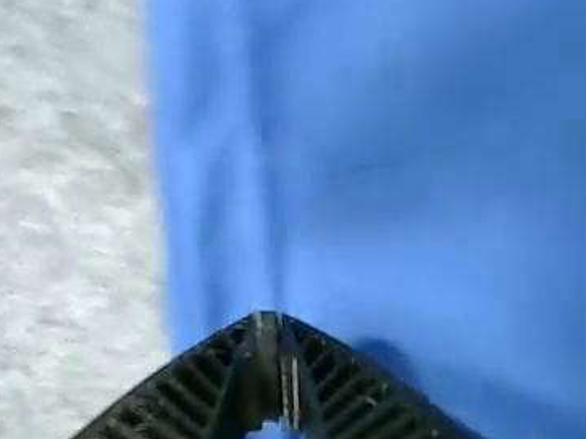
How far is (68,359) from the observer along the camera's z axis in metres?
0.17

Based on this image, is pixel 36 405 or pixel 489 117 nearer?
pixel 489 117

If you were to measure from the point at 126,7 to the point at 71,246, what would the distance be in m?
0.05

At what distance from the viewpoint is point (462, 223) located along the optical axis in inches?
5.62

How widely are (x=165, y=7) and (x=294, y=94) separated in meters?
0.03

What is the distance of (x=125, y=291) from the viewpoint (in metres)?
0.16

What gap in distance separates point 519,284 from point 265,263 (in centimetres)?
5.1

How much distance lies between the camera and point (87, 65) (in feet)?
0.48

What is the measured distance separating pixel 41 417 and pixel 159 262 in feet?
0.15

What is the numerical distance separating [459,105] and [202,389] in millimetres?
73

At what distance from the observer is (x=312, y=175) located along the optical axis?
0.14m

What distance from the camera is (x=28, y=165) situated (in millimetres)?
155

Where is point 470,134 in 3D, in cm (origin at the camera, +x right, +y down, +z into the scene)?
(3.5, -1.6, 14.2)

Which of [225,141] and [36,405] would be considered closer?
[225,141]

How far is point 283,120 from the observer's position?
14.2cm

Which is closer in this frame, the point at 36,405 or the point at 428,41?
the point at 428,41

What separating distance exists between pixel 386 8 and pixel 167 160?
0.171 ft

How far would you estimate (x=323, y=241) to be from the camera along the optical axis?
0.15 m

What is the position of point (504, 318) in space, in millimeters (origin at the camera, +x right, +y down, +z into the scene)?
(42, 20, 147)

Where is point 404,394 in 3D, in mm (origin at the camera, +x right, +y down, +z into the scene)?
(16, 25, 105)

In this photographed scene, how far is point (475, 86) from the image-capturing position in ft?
0.46
